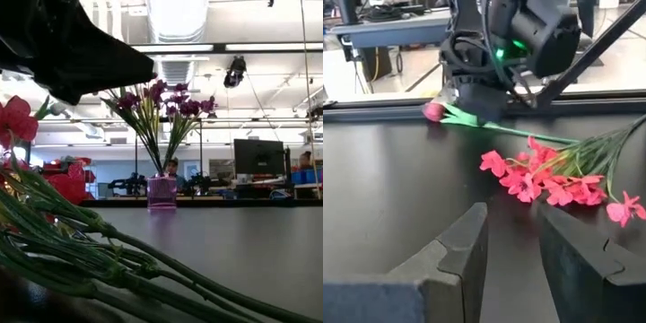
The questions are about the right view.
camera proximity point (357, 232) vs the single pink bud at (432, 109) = Point (357, 232).
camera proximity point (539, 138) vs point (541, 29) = Point (541, 29).
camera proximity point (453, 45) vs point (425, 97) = Point (453, 45).
